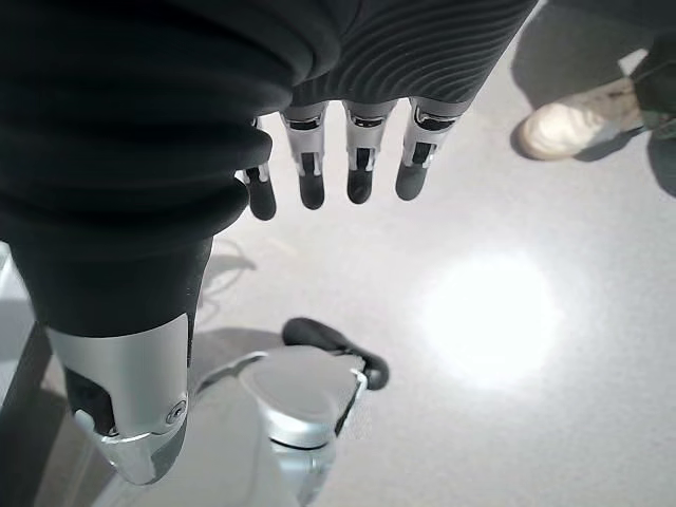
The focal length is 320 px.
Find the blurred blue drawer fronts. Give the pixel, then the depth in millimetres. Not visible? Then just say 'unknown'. unknown
Point to the floor, then give the depth in millimetres. Not visible? Then just say 'unknown'. column 507, row 317, 502 mm
depth from camera for point column 152, row 349
A rough figure will do. 61 mm.
depth of point column 440, row 331
A rough figure will do. 508 mm.
